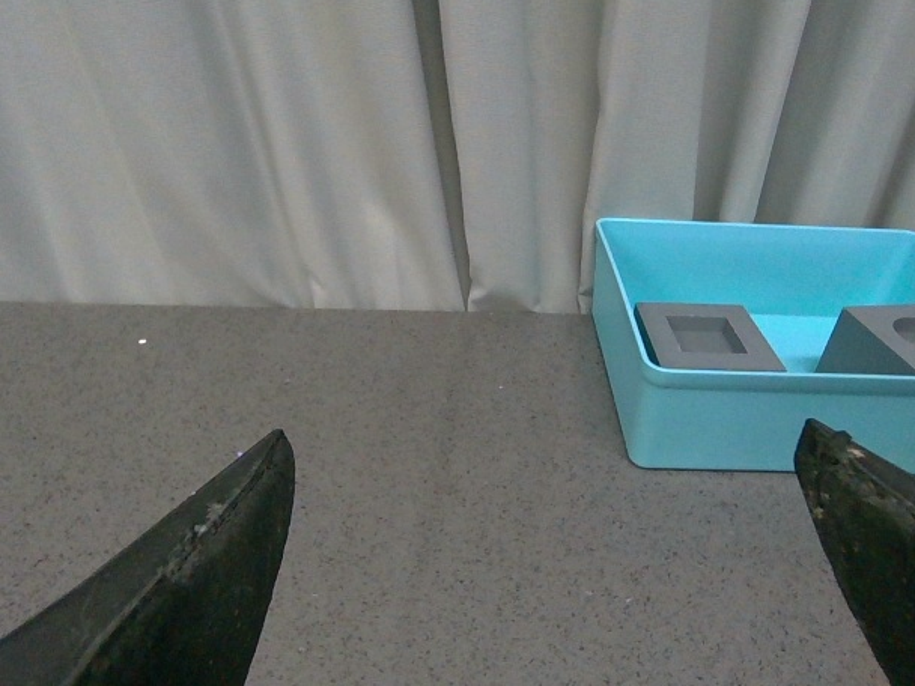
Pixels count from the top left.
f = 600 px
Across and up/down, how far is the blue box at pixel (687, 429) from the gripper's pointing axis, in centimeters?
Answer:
Shift 13 cm right and 20 cm down.
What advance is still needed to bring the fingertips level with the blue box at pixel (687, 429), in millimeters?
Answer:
252 mm ahead.
